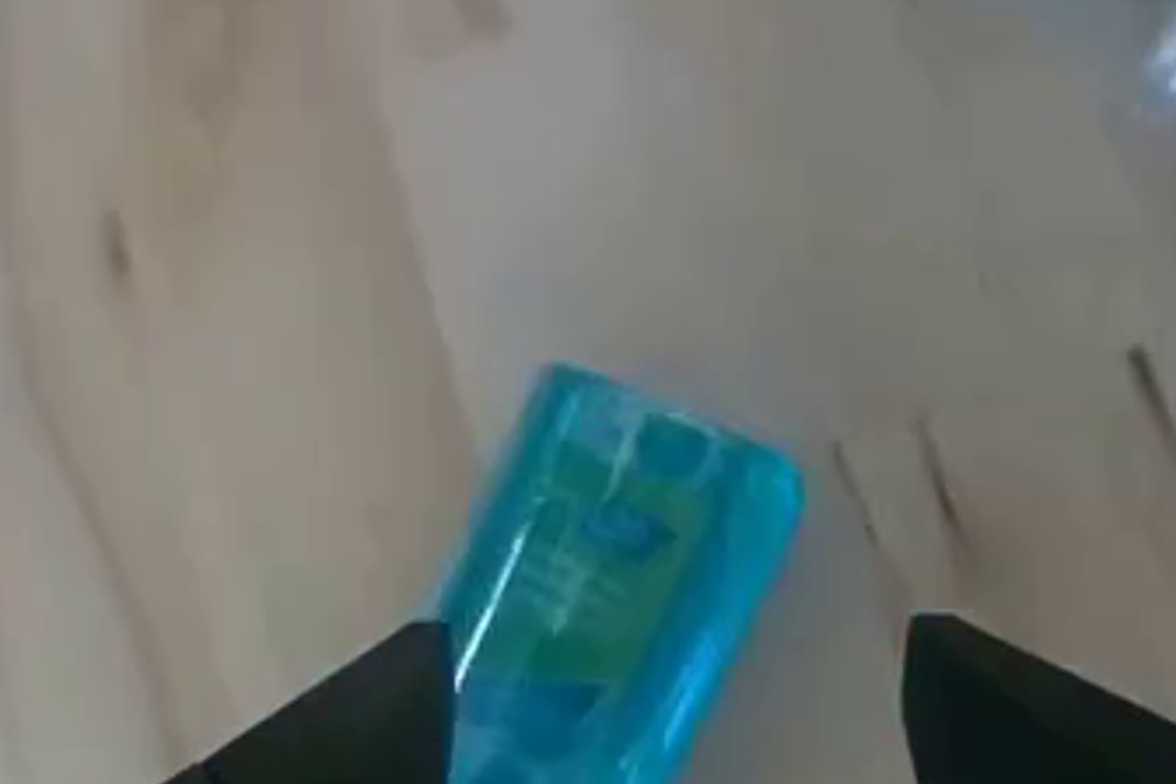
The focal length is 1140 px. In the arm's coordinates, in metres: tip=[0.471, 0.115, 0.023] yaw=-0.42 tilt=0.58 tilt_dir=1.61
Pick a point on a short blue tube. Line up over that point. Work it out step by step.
Short blue tube: pixel (600, 631)
Going straight down, the gripper lands at: (721, 662)
Error right in the image ≈ -0.012 m
Error up in the image ≈ 0.003 m
Image right, in the arm's axes = (cos(yaw), sin(yaw)) = (cos(-0.42), sin(-0.42)) = (0.913, -0.408)
Image up, in the arm's axes = (-sin(yaw), cos(yaw)) = (0.408, 0.913)
Move = error right × image right + error up × image up = -0.012 × (0.913, -0.408) + 0.003 × (0.408, 0.913) = (-0.010, 0.008) m
New position = tip + move = (0.471, 0.115) + (-0.010, 0.008) = (0.461, 0.123) m
Length of the move = √((-0.010)² + 0.008²) = 0.013 m
Lined up before moving (within 0.02 m)? 0.013 < 0.02, so yes
